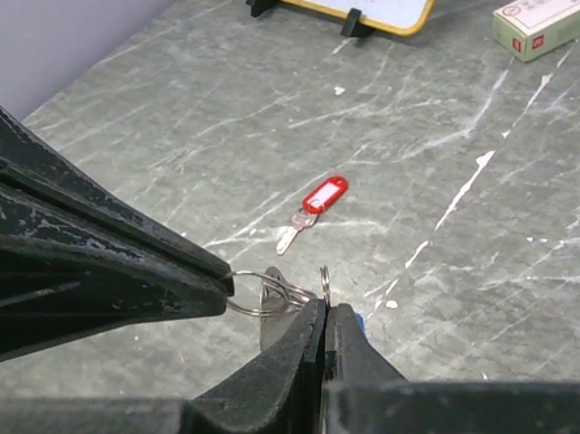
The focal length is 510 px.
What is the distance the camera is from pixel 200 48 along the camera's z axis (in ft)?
2.157

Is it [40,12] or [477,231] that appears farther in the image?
[40,12]

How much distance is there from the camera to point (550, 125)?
0.448 m

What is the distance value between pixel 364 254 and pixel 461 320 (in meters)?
0.096

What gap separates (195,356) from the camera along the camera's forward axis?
401 millimetres

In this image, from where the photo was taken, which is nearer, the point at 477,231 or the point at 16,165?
the point at 16,165

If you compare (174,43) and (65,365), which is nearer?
(65,365)

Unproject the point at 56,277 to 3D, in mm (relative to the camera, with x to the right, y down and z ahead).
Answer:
(-60, 16, 138)

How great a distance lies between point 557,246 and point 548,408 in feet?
1.290

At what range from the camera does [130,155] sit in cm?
56.7

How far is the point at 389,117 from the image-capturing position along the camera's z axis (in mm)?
504

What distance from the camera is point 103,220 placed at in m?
0.136

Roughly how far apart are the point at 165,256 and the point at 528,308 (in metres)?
0.297

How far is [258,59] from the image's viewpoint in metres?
0.616

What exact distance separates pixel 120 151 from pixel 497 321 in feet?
1.390

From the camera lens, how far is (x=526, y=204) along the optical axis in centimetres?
40.4

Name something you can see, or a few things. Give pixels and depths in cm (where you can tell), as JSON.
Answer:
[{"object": "red-headed key", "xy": [319, 198], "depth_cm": 45.9}, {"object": "keyring", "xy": [264, 296]}]

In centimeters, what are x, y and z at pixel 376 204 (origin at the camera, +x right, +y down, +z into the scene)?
(7.6, -1.0, 44.4)
